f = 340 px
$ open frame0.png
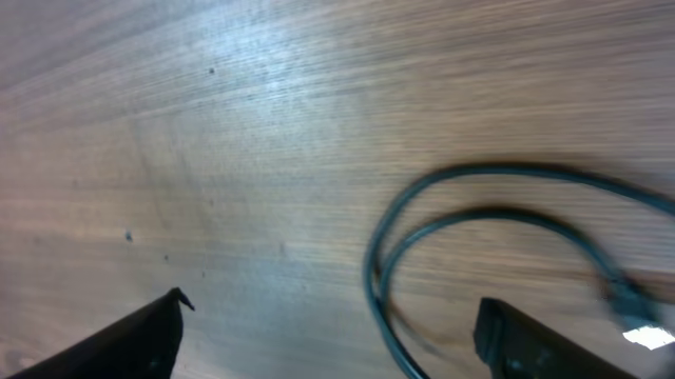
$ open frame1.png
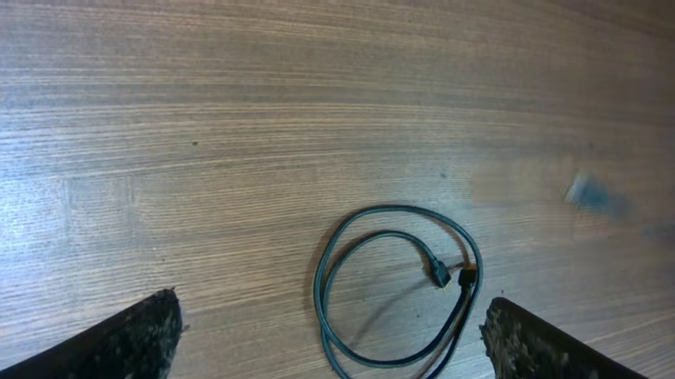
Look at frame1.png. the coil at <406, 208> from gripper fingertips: 22.4 centimetres
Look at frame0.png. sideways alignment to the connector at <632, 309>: right by 13.7 centimetres
